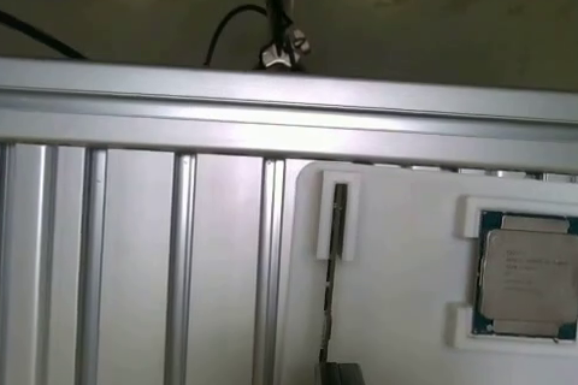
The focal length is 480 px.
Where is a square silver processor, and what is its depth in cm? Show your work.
Position in the image: (530, 285)
Edges: (527, 334), (535, 219)
Span in the image = sqrt((535 - 527)^2 + (334 - 219)^2) = 115 px
True span ≈ 4.8 cm
Distance = focal length * true span / span in the image = 480 * 4.8 / 115 = 20.0 cm
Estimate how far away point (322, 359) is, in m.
0.202
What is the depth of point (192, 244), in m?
0.213
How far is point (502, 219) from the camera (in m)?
0.197
